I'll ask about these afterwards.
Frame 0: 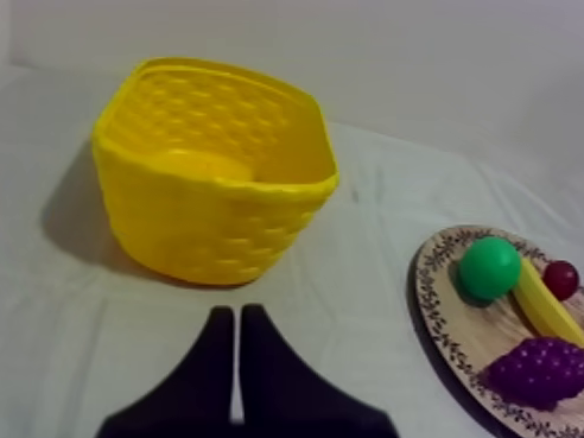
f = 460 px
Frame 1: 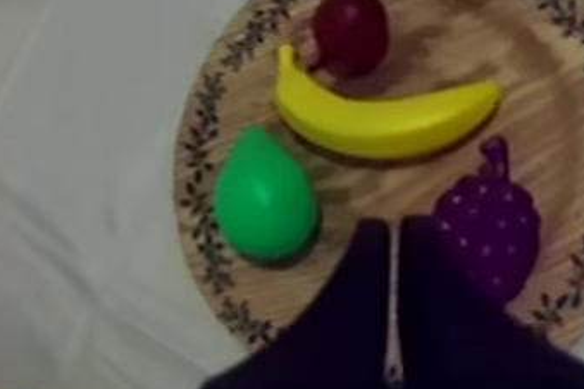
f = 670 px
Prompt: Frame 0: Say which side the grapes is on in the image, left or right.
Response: Right

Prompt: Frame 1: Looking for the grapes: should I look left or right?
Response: Right

